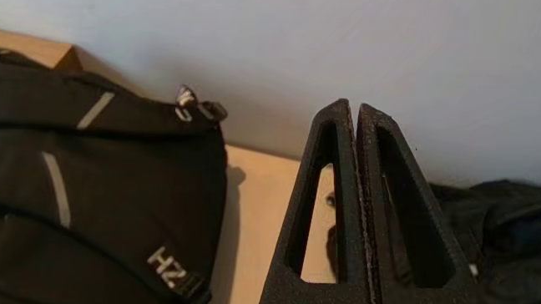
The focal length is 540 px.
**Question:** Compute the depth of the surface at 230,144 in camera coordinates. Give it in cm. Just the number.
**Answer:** 88.6

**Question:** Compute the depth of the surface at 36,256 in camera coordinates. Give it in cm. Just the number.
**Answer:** 52.9

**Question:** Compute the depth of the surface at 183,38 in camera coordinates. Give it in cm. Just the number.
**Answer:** 74.7

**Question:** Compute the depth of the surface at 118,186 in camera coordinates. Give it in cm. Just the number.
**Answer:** 57.5

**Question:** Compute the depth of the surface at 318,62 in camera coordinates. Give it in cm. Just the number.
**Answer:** 70.2

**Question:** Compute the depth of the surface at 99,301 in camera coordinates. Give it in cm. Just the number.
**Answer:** 52.7

